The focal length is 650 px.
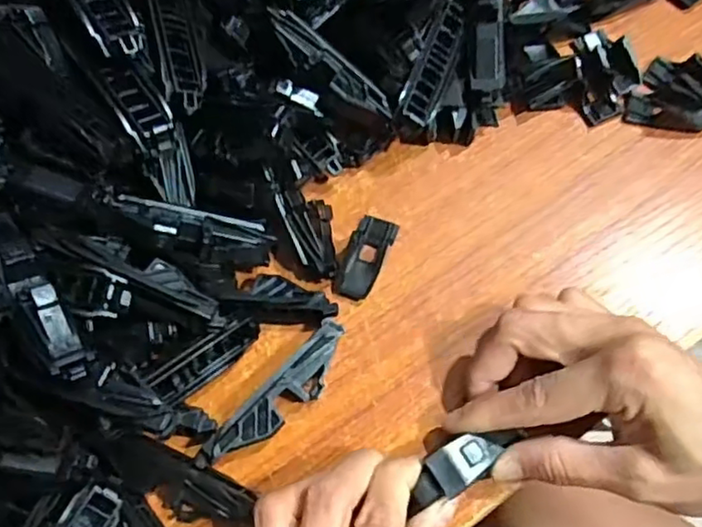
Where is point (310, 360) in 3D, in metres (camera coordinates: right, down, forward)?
(-0.017, 0.041, 0.279)

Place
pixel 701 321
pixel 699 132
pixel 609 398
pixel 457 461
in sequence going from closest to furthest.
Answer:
1. pixel 609 398
2. pixel 457 461
3. pixel 701 321
4. pixel 699 132

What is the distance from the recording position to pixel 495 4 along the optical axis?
322 mm

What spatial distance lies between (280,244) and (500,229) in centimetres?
10.5

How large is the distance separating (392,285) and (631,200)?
4.95 inches

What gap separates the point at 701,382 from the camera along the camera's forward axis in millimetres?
225

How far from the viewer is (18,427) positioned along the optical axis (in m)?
0.240

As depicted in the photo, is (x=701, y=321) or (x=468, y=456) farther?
(x=701, y=321)

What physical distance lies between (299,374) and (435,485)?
7.1 centimetres

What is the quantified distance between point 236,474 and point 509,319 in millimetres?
131

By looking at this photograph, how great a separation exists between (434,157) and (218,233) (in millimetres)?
118

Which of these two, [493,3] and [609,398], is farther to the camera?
[493,3]

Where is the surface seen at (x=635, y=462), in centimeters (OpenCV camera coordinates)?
(10.1, 7.1, 23.0)

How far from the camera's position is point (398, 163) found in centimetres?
33.1

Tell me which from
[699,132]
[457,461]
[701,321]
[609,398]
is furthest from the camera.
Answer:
[699,132]

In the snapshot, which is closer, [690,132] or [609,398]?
[609,398]

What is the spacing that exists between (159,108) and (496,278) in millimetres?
166

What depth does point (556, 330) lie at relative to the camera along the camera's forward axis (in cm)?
25.2

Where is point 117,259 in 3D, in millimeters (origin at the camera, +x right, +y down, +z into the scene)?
(-94, -2, 267)

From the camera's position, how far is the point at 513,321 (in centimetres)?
25.6

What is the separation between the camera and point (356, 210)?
32.3cm

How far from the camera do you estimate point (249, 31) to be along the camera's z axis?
306 mm

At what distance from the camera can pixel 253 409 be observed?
27.4 cm
